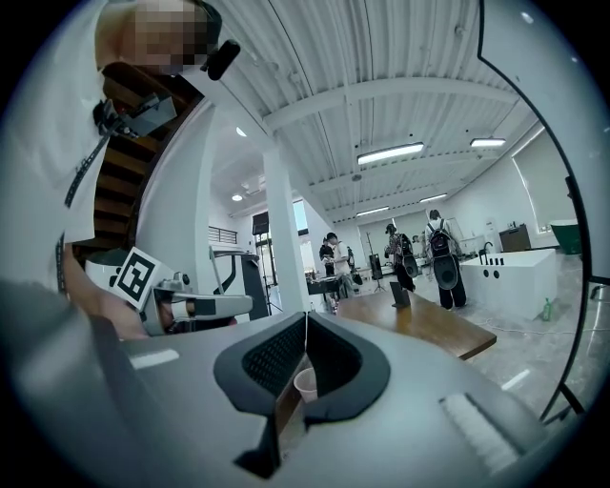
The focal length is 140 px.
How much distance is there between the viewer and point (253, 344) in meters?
0.060

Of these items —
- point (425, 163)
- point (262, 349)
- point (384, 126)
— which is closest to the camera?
point (262, 349)

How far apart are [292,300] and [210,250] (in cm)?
91.3

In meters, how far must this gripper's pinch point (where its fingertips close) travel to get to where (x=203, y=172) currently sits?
1.111

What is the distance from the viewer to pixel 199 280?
2.188 feet

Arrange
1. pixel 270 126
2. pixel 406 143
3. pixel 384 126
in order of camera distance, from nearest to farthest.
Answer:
pixel 270 126 < pixel 384 126 < pixel 406 143

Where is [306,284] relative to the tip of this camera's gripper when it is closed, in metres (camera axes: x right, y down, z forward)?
(0.000, 0.421, 1.413)

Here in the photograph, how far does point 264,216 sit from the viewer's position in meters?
2.273

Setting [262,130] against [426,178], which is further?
[426,178]

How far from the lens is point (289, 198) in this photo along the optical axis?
1639 millimetres

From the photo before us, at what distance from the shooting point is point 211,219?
624.1 cm

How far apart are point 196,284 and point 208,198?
0.546m

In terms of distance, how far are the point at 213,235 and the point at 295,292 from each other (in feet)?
21.902

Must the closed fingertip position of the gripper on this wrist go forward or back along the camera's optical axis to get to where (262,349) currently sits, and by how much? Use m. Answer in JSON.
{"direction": "back", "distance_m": 0.045}

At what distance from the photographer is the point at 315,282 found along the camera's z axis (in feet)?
6.305

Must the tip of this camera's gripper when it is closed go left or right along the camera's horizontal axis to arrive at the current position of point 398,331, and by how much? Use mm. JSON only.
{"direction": "right", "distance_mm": 409}

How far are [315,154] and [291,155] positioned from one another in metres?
0.471

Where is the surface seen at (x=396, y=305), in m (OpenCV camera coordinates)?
(0.565, 0.410, 0.782)

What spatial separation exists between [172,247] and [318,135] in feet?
7.461

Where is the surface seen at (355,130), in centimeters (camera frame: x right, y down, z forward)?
(73.4, -169.9, 181.7)

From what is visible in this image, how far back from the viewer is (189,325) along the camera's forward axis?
0.469 ft

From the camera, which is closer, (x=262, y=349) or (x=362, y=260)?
(x=262, y=349)

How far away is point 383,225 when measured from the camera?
433.7cm

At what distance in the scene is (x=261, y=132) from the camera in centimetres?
140.9

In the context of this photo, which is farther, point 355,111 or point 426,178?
point 426,178

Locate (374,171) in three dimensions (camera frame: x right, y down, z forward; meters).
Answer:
(1.455, -1.519, 2.774)

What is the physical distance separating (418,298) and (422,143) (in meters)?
2.393
